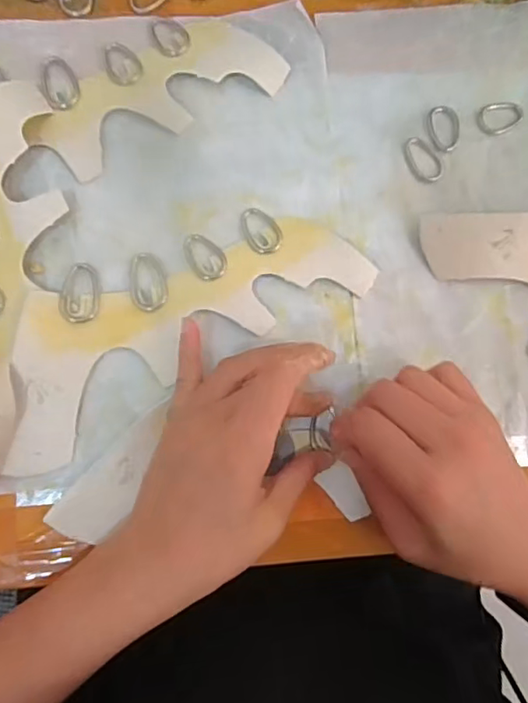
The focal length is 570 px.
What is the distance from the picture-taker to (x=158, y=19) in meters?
0.35

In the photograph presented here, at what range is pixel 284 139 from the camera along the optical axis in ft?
1.12

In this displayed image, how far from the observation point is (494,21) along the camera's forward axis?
0.36 metres

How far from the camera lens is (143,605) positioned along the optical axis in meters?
0.26

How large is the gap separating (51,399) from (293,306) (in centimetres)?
14.2

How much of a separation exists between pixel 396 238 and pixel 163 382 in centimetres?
16.2

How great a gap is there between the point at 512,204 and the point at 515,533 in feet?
0.64

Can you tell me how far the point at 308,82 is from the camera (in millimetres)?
344

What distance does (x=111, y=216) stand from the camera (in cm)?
32.8

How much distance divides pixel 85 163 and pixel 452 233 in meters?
0.22

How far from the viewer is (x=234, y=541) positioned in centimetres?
25.7

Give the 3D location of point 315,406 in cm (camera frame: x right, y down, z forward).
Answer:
(2.8, 3.0, 30.5)

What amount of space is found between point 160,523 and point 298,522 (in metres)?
0.09

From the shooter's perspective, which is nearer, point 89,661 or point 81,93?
point 89,661

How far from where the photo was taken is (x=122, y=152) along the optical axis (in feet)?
1.09

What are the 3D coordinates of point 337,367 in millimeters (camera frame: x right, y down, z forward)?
(43, 9, 325)

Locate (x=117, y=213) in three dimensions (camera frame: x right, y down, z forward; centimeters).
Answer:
(-8.4, -7.9, 32.9)

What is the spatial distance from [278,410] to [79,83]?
0.23 m

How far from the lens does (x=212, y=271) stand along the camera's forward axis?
32.4 cm

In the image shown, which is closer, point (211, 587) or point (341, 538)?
point (211, 587)
